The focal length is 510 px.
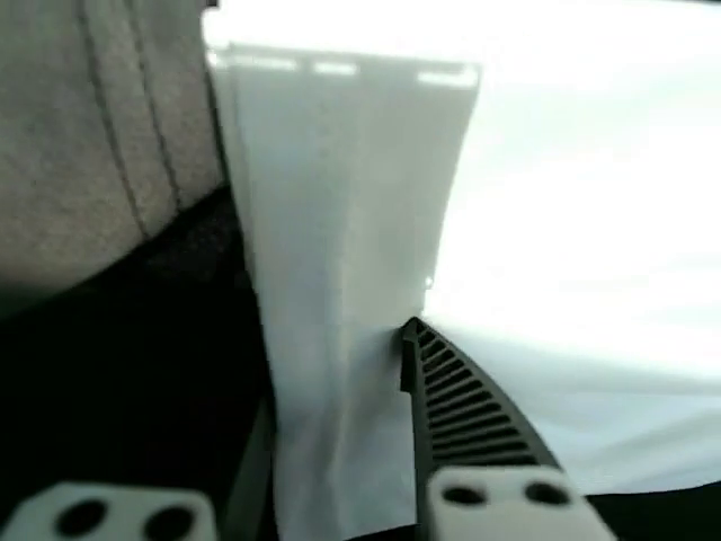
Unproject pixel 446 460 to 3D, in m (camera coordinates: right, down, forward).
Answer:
(0.021, 0.042, 0.110)

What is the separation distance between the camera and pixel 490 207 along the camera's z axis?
0.164 m

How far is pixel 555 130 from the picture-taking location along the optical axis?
0.156m

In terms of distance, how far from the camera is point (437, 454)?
0.112m

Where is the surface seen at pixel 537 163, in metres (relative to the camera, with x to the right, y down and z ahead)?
(0.059, -0.031, 0.161)

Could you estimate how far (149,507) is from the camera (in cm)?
9.1

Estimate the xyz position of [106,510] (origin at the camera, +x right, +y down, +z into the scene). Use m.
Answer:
(-0.043, 0.044, 0.092)

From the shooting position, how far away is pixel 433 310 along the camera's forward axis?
7.06 inches

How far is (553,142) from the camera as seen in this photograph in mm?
158

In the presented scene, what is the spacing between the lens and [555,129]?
15.6cm

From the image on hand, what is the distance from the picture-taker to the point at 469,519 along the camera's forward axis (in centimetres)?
9.1

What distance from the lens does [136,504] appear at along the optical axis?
9.2cm
